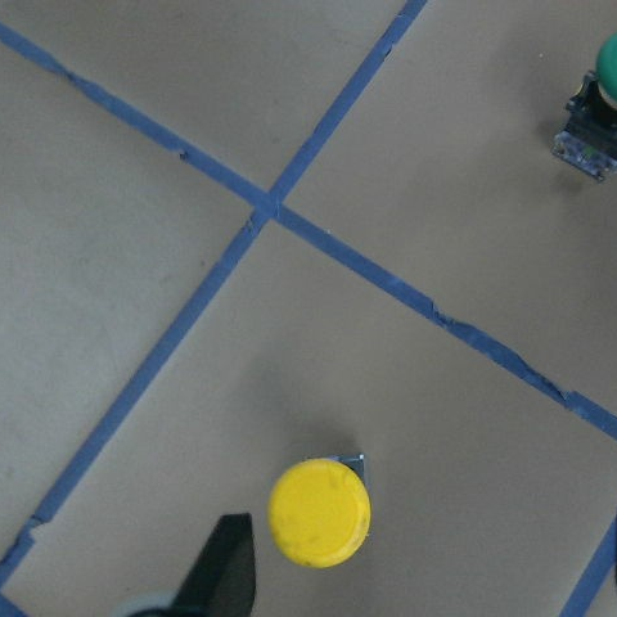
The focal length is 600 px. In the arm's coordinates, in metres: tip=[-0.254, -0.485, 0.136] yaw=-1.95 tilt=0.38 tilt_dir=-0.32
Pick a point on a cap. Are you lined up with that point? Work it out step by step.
Cap: at (320, 500)
Going straight down, the gripper lands at: (420, 501)
Error right in the image ≈ -0.038 m
Error up in the image ≈ 0.004 m
Image right, in the arm's axes = (cos(yaw), sin(yaw)) = (cos(-1.95), sin(-1.95)) = (-0.370, -0.929)
Image up, in the arm's axes = (-sin(yaw), cos(yaw)) = (0.929, -0.370)
Move = error right × image right + error up × image up = -0.038 × (-0.370, -0.929) + 0.004 × (0.929, -0.370) = (0.018, 0.034) m
New position = tip + move = (-0.254, -0.485) + (0.018, 0.034) = (-0.236, -0.451) m
Distance to move = √(0.018² + 0.034²) = 0.038 m
Lined up (within 0.02 m)? 0.038 ≥ 0.02, so no
